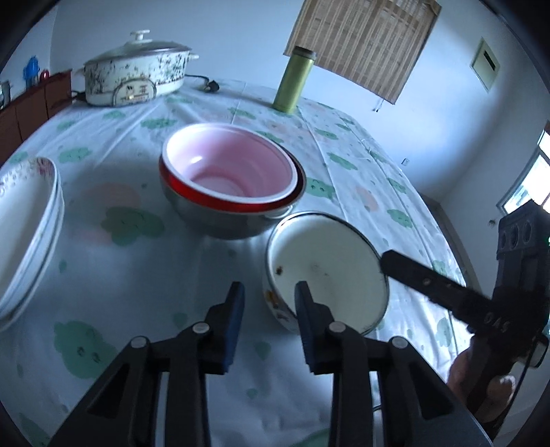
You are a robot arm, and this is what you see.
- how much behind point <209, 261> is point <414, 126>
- Around 1498 mm
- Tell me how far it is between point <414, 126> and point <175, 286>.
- Around 2577 mm
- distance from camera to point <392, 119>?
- Around 1655 mm
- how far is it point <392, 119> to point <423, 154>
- Around 707 mm
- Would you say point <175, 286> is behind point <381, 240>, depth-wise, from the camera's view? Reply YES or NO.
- NO
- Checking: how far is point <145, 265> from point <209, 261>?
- Around 55 mm
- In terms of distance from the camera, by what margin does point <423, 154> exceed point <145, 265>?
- Around 1776 mm
